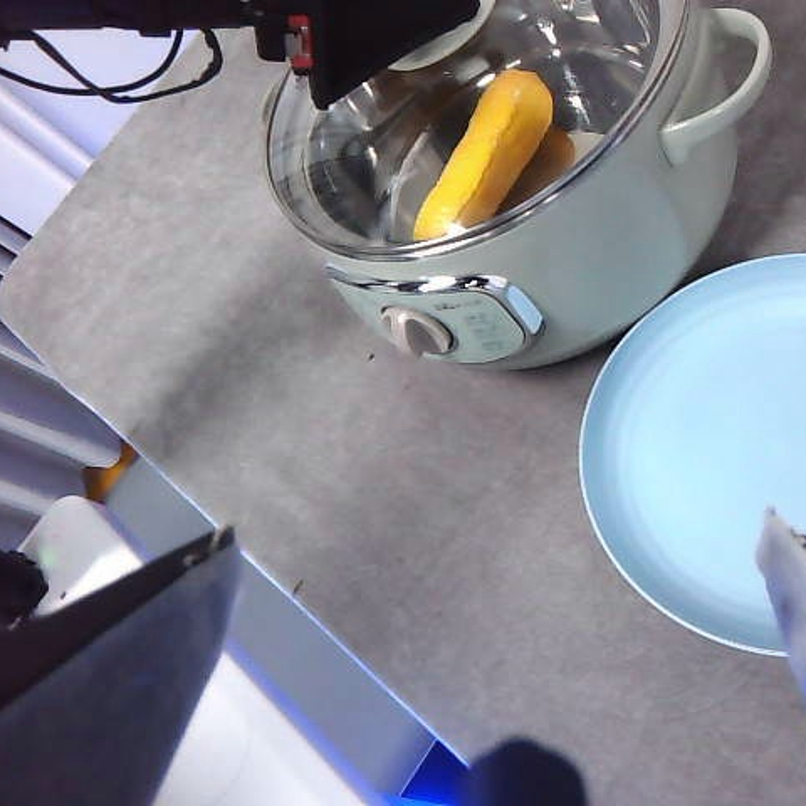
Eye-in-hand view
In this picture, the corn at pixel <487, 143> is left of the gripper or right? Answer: left
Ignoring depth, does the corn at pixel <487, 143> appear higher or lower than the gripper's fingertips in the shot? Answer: higher
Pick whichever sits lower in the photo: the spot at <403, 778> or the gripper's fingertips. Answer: the spot at <403, 778>
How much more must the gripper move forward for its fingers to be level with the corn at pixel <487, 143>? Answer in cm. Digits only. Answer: 34.3
